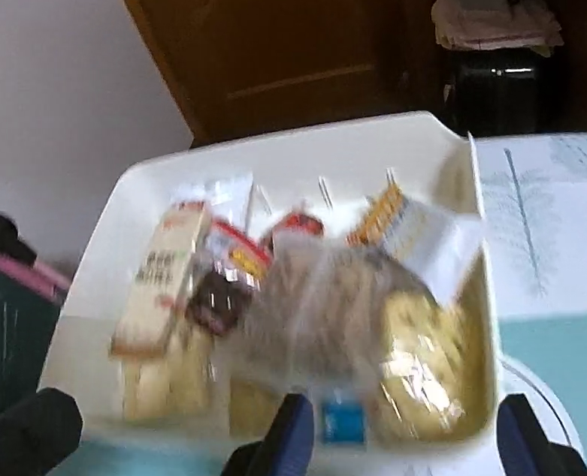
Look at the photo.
Depth reading at the point at <171, 70>? Reply in plain English. It's roughly 1.50 m from the lens.
Please report the distance between the lens and the point at <50, 25>. Reply in plain English. That's 1.00 m.
How far off is the point at <163, 328> from the point at <149, 46>? Reply in plain English. Estimated: 1.38 m.
Find the distance between the point at <383, 423> and the camera. Reply in plain English. It's 0.24 m away.
How far into the scene is the point at <163, 328>, counting from the camera? Reply in plain English. It's 0.30 m away.
Distance to the point at <228, 111> exceeds distance to the point at <425, 31> by how much? Reply in plain English. Close to 0.38 m.
